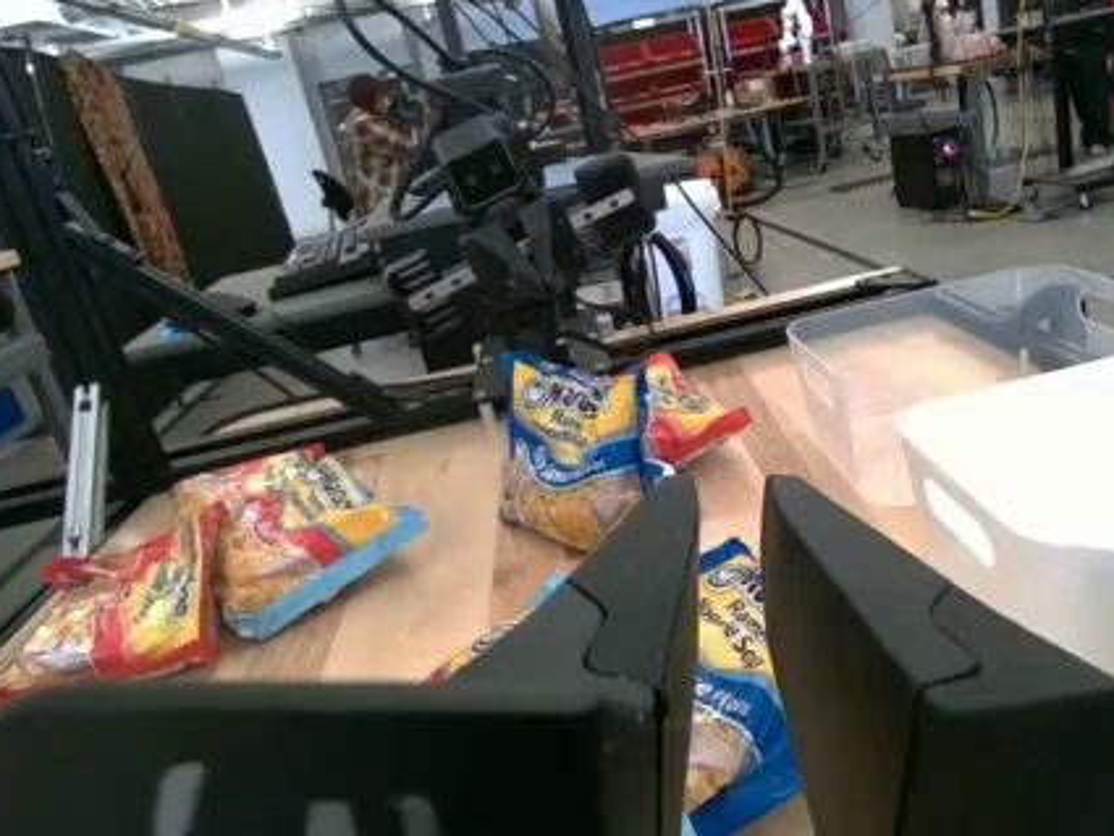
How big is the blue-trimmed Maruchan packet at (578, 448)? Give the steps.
Physical size: about 11.3 cm
Endpoints: (576, 549), (580, 370)
Size in pixels = sqrt((580 - 576)^2 + (549 - 370)^2) = 179 px
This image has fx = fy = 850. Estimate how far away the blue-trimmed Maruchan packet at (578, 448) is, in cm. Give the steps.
Depth = focal length * physical size / size in pixels = 850 * 11.3 / 179 = 53.7 cm
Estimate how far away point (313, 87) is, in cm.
502.1
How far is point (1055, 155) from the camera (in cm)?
465.9
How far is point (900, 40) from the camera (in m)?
5.254
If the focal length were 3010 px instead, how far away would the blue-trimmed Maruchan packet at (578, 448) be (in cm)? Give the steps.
Depth = focal length * physical size / size in pixels = 3010 * 11.3 / 179 = 190.0 cm
